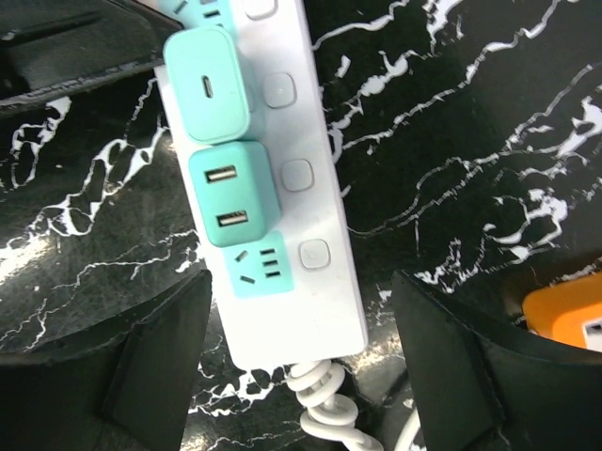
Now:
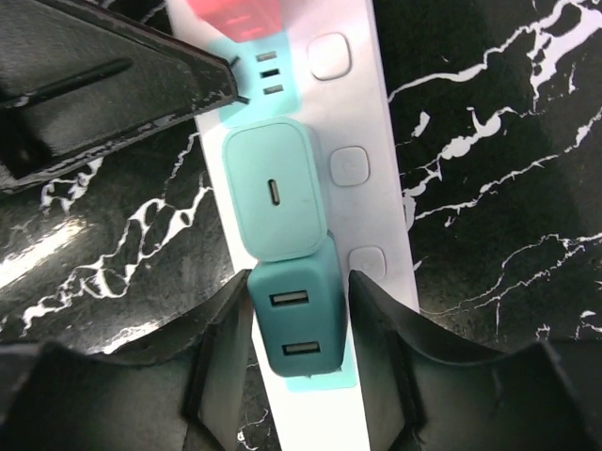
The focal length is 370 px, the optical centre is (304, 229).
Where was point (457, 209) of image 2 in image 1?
[377, 139]
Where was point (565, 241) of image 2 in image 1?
[466, 162]
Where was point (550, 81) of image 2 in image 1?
[443, 29]
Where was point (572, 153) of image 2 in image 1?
[465, 88]
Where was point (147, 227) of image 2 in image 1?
[110, 166]
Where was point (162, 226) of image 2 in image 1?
[124, 165]
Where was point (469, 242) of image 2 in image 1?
[389, 167]
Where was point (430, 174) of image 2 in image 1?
[352, 108]
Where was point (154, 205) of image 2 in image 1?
[117, 145]
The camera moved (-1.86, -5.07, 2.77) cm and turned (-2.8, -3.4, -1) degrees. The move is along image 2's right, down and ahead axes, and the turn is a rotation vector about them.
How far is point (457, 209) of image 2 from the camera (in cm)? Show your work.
In image 1: (377, 139)
Lens distortion: small
Without the rotation = (377, 139) rotated by (2.8, 3.4, 1) degrees = (403, 120)
Disparity in y = 120 - 209 = -89 px
Pixels from centre = 120 - 229 = -109 px
Depth = (focal length · move down - pixels from centre · move ahead) / disparity = (370 · (-5.07) - (-109) · 2.77) / (-89) = (-1875.9 - (-301.93)) / (-89) = -1573.97 / (-89) = 17.7 cm
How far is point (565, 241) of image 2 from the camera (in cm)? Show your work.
In image 1: (466, 162)
Lens distortion: small
Without the rotation = (466, 162) rotated by (2.8, 3.4, 1) degrees = (496, 144)
Disparity in y = 144 - 241 = -97 px
Pixels from centre = 144 - 229 = -85 px
Depth = (focal length · move down - pixels from centre · move ahead) / disparity = (370 · (-5.07) - (-85) · 2.77) / (-97) = (-1875.9 - (-235.45)) / (-97) = -1640.45 / (-97) = 16.9 cm
